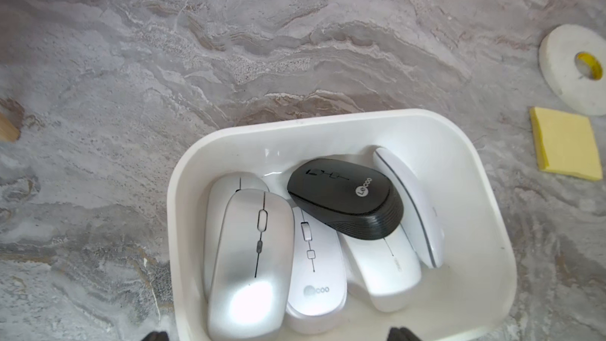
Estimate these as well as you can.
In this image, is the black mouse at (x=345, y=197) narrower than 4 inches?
Yes.

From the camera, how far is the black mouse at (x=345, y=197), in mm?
It's 199 millimetres away.

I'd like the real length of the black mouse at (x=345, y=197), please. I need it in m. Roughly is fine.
That's around 0.10 metres.

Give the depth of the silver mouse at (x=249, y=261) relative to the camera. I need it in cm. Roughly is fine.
Close to 19 centimetres.

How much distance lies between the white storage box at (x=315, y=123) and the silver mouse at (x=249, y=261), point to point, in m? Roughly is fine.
My estimate is 0.11 metres.

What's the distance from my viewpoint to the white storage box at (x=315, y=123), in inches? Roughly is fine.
8 inches or so.

